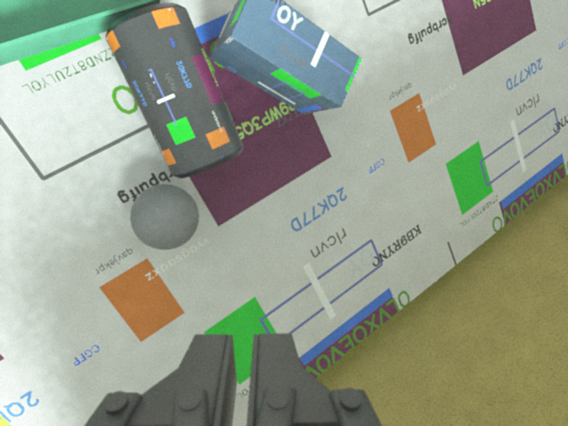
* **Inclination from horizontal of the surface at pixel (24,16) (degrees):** 0
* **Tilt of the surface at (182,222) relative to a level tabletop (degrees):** 22
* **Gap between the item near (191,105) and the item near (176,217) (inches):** 0.3
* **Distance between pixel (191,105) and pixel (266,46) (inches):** 2.9
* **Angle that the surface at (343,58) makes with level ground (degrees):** 0
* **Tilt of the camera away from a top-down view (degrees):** 25
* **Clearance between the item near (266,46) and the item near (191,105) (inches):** 0.5
